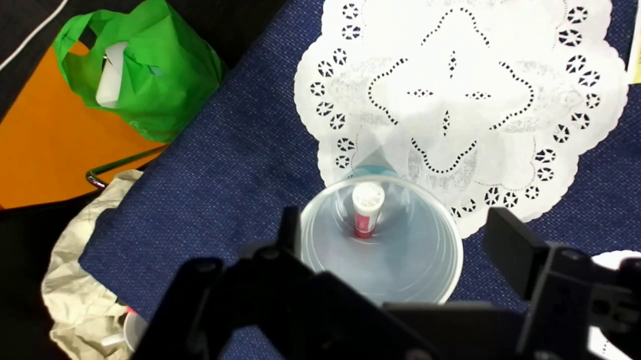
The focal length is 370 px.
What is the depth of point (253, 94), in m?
0.312
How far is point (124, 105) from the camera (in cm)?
79.5
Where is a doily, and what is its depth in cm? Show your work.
Location: (493, 74)
Edge pixels: (301, 118), (618, 118)
Size in the image = 618 - 301 = 317 px
True size: about 24.7 cm
Depth = focal length * true size / size in the image = 370 * 24.7 / 317 = 28.8 cm
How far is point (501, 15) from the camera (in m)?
0.279
